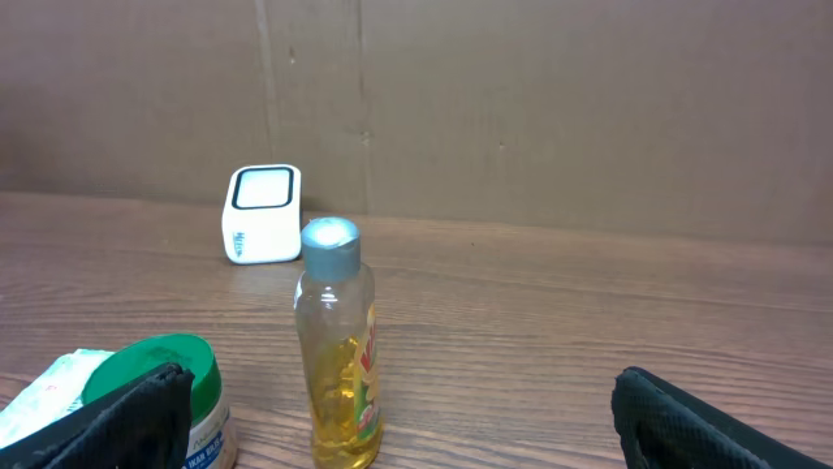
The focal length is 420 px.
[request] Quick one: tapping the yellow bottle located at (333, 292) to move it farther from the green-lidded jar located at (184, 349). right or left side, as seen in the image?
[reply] Left
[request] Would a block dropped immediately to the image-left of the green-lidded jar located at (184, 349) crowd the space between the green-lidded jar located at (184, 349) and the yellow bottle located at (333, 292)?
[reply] No
